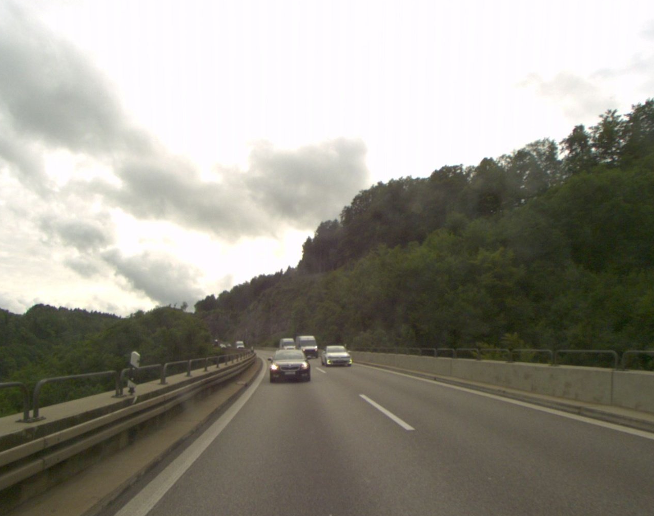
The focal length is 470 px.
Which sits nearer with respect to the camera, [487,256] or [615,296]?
[615,296]

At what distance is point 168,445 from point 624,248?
75.3 metres

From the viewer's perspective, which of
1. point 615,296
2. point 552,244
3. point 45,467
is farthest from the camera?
point 552,244

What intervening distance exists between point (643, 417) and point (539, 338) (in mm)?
48716

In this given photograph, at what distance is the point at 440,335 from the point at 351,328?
11.5 m

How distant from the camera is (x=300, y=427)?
8.84m

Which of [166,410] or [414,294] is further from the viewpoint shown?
[414,294]

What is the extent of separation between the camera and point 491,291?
67.6 metres

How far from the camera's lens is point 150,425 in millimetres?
6892

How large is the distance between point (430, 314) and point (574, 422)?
50734 millimetres

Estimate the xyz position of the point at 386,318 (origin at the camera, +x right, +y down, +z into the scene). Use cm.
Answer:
(829, 884, 6642)

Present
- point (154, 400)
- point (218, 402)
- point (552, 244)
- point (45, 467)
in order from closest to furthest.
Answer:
point (45, 467) < point (154, 400) < point (218, 402) < point (552, 244)

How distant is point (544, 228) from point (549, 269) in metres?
7.51

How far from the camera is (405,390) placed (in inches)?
594

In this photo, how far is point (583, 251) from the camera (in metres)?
71.7

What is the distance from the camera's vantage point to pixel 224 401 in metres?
12.8

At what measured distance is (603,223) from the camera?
7440 centimetres

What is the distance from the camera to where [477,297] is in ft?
188

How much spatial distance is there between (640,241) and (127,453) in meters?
78.5

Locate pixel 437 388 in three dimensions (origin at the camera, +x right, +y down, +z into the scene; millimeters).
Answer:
(3832, 4515, 15808)

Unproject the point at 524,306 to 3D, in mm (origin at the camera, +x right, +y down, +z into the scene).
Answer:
(24724, 6451, 60102)

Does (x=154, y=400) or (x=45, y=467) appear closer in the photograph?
(x=45, y=467)

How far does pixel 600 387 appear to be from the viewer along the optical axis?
9733 mm
